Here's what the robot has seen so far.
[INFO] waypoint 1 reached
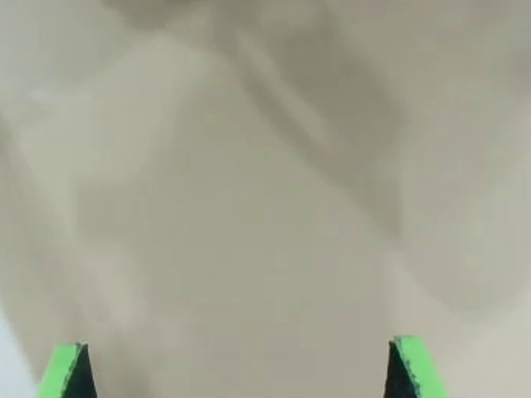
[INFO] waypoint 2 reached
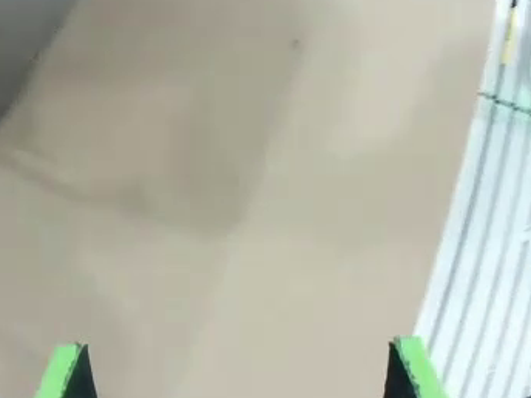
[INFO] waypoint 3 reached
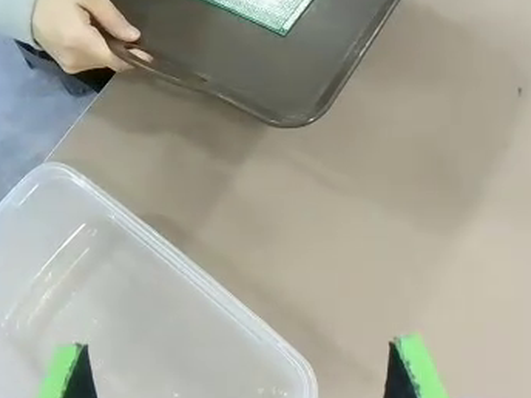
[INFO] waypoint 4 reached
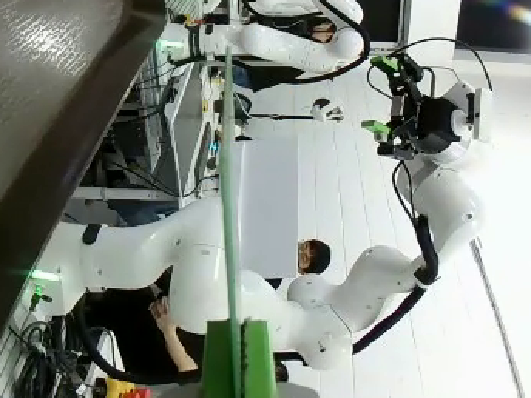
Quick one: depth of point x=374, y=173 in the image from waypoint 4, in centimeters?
The depth at point x=374, y=173 in the image from waypoint 4 is 417 cm.
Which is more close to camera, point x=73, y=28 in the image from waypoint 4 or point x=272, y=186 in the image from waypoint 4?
Measured from the camera, the closer of point x=73, y=28 in the image from waypoint 4 and point x=272, y=186 in the image from waypoint 4 is point x=73, y=28 in the image from waypoint 4.
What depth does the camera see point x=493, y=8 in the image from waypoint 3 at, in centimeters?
From where the picture was taken, point x=493, y=8 in the image from waypoint 3 is about 61 cm away.
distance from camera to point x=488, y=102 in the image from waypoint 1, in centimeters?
Measured from the camera, point x=488, y=102 in the image from waypoint 1 is 27 cm away.
